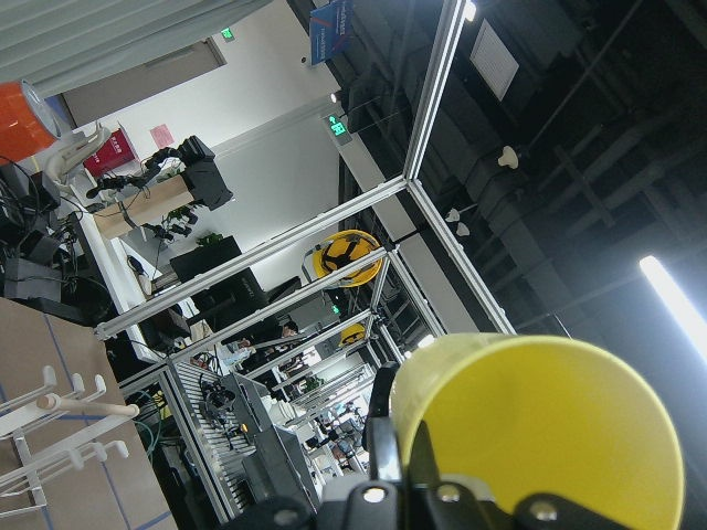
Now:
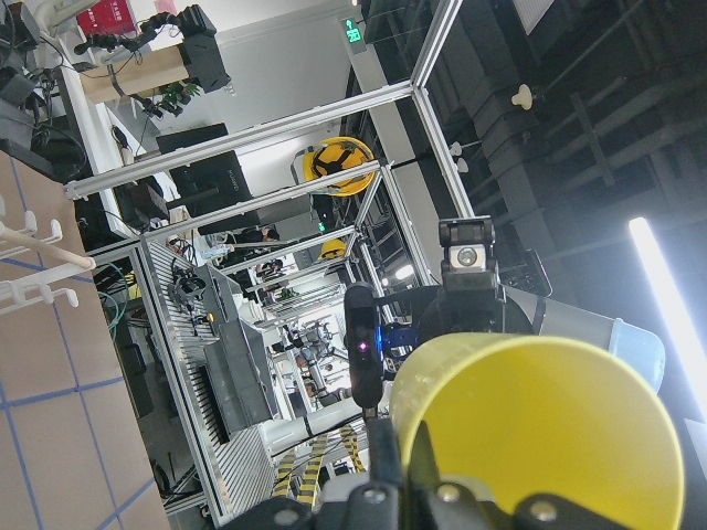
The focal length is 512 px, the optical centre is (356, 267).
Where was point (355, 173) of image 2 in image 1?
[364, 263]
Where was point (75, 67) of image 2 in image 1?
[88, 210]
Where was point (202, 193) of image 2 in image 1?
[220, 305]
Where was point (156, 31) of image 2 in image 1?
[159, 165]
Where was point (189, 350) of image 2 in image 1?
[228, 466]
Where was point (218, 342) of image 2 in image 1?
[255, 453]
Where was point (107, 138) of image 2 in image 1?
[124, 269]
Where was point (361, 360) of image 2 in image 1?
moved
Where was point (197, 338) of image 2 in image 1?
[233, 451]
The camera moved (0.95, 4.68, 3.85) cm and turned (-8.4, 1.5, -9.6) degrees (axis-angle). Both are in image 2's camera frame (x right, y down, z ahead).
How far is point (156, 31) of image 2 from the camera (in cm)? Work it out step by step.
Match in image 1: (159, 165)
Lens distortion: small
With the camera's turn undone = (159, 165) rotated by (8.4, -1.5, 9.6) degrees = (161, 48)
Disparity in y = 48 - 31 = 17 px
Pixels from centre = 48 - 267 = -219 px
Depth = (focal length * move down - pixels from centre * move ahead) / disparity = (512 * 4.68 - (-219) * 3.85) / 17 = (2396.16 - (-843.15)) / 17 = 3239.31 / 17 = 190.5 cm
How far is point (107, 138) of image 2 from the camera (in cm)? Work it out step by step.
Match in image 1: (124, 269)
Lens distortion: small
With the camera's turn undone = (124, 269) rotated by (8.4, -1.5, 9.6) degrees = (113, 152)
Disparity in y = 152 - 138 = 14 px
Pixels from centre = 152 - 267 = -115 px
Depth = (focal length * move down - pixels from centre * move ahead) / disparity = (512 * 4.68 - (-115) * 3.85) / 14 = (2396.16 - (-442.75)) / 14 = 2838.91 / 14 = 202.8 cm
